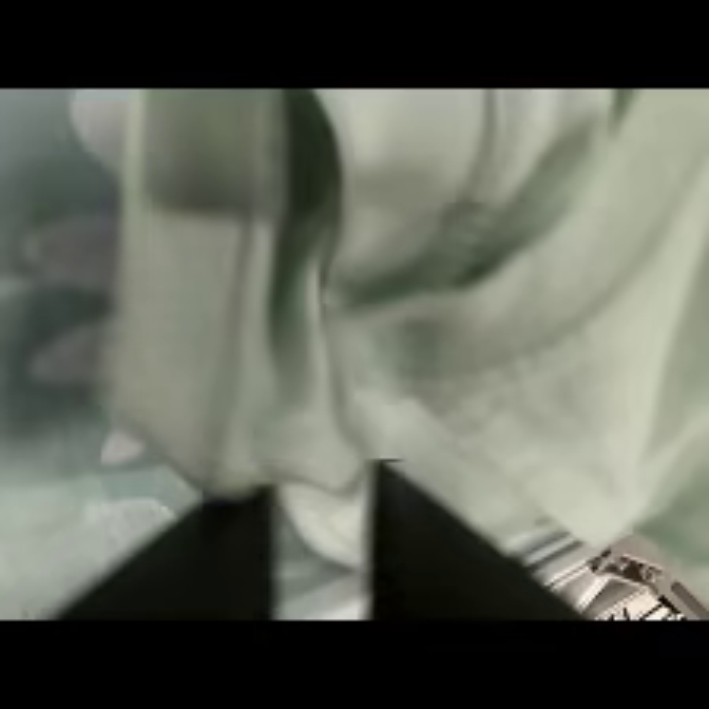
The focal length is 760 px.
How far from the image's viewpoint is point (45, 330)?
11.9 cm

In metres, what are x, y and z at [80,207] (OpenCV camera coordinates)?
(-0.035, -0.023, 0.107)

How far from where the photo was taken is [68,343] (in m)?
0.123

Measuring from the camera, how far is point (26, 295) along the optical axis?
4.45 inches

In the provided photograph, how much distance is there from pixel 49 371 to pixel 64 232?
2.7 cm

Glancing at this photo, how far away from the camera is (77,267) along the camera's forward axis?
11.4cm

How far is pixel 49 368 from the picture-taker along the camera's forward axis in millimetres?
124

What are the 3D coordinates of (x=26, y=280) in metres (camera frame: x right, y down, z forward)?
(-0.044, -0.013, 0.111)

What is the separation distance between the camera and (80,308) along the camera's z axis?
0.391ft

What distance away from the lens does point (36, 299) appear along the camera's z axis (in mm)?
114

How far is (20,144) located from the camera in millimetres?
97

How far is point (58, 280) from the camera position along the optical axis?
0.374ft

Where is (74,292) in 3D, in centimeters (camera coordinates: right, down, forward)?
(-3.9, -1.1, 11.7)
